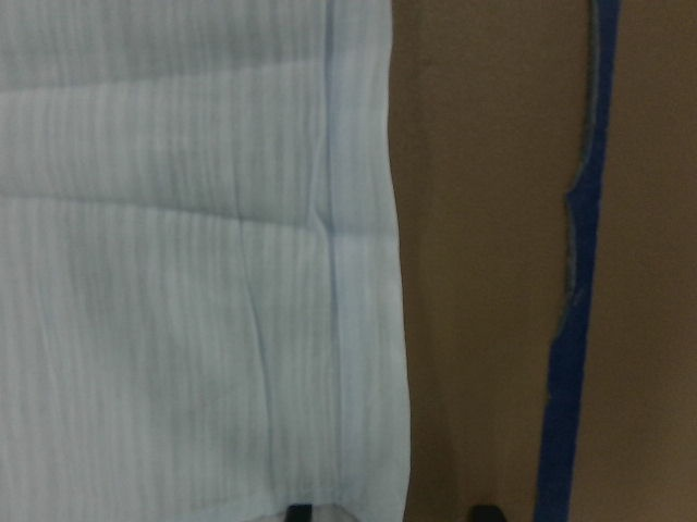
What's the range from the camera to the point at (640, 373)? about 139 millimeters
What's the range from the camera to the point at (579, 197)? about 133 millimeters
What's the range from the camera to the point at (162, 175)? about 137 millimeters
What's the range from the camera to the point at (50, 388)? about 147 millimeters
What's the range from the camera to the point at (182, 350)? about 143 millimeters
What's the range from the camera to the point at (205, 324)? about 142 millimeters
